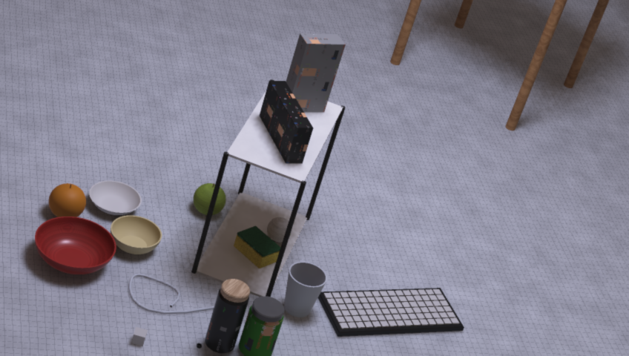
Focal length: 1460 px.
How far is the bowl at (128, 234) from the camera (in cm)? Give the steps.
Real size ≈ 10.5 cm
Edge pixels: (111, 234), (161, 234)
Apparent size = 161 - 111 = 50 px
Distance = focal length × real size / apparent size = 1460 × 10.5 / 50 = 306.6 cm
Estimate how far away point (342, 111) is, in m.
3.193
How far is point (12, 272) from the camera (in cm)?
294.4
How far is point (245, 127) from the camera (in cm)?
302.1
